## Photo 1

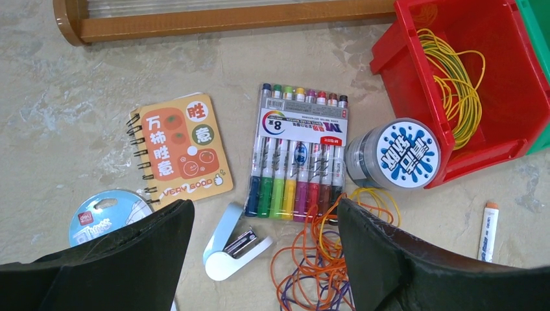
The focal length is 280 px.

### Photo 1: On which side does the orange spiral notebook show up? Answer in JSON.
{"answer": "left"}

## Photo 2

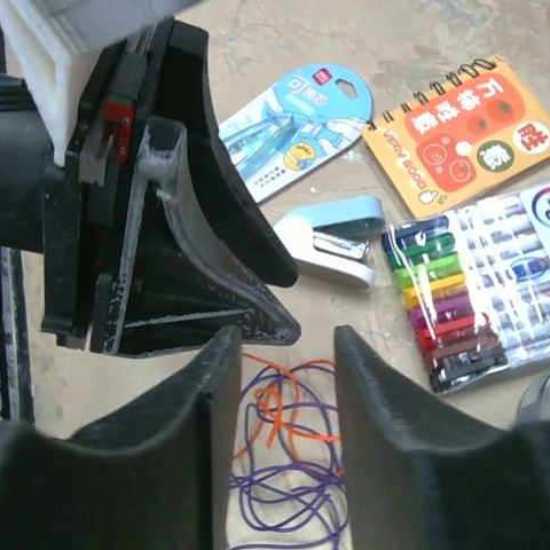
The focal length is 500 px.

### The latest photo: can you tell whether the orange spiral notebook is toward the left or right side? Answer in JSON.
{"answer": "right"}

